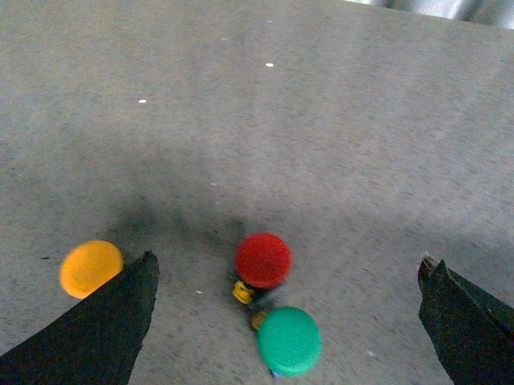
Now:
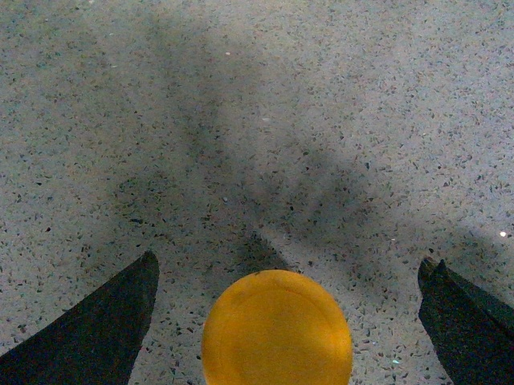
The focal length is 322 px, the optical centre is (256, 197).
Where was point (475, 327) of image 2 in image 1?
on the gripper
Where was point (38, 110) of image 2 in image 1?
out of view
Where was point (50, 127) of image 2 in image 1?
out of view
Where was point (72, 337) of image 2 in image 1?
on the gripper
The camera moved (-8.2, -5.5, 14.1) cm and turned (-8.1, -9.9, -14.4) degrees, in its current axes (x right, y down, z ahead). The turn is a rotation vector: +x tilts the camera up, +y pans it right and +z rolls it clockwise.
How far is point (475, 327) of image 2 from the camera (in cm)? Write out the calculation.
In image 1: it moves with the camera, so can't triangulate
Estimated depth ≈ 7.7 cm
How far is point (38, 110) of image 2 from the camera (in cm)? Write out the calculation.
In image 1: out of view, so can't triangulate
Estimated depth ≈ 18.9 cm
